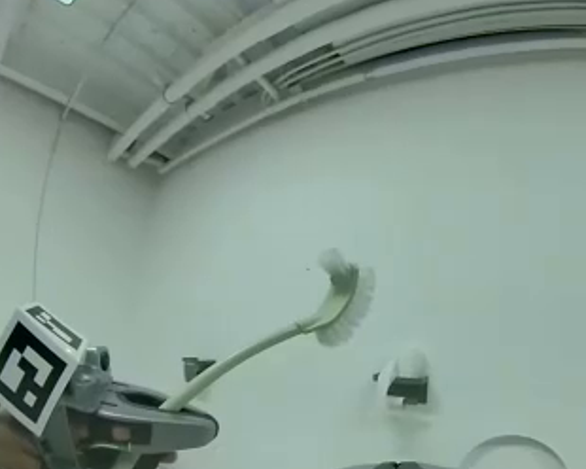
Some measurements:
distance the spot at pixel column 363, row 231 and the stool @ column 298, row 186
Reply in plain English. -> There isn't a stool in this view.
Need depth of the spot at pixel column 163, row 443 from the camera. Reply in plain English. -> Looks like 0.211 metres.
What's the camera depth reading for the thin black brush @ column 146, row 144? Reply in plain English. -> The camera can't see the thin black brush from here.
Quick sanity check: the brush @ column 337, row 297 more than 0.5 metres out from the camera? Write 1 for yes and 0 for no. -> 0
